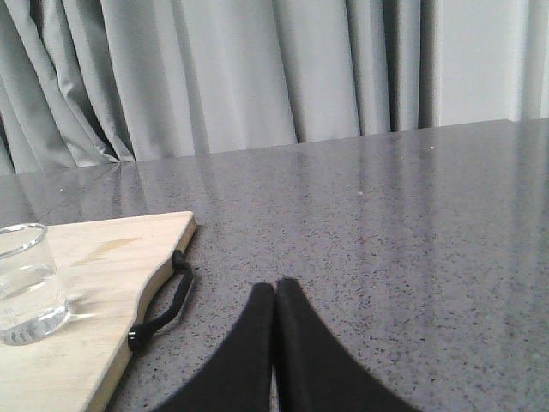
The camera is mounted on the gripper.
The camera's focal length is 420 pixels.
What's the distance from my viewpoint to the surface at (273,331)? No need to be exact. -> 10 centimeters.
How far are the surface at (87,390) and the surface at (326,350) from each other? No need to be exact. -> 18 centimeters.
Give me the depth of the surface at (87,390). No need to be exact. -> 21 centimeters.
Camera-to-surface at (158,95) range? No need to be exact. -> 73 centimeters.
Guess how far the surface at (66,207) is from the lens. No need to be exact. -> 56 centimeters.
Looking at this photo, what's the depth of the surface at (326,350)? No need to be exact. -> 8 centimeters.
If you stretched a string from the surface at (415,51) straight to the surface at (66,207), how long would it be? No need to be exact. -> 57 centimeters.
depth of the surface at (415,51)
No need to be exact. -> 68 centimeters.
